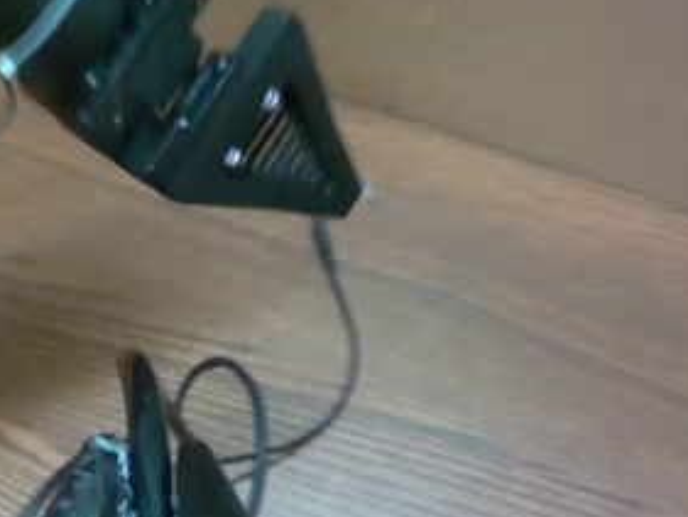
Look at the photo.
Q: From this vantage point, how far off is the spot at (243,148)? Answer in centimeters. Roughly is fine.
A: ~25 centimeters
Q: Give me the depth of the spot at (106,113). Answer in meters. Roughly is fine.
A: ~0.24 meters
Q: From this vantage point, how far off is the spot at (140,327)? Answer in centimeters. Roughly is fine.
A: ~57 centimeters
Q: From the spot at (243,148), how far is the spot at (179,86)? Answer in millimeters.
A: ~28 millimeters
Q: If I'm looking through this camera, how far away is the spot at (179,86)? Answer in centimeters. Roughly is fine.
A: ~24 centimeters
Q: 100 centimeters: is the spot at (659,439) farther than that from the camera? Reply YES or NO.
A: NO
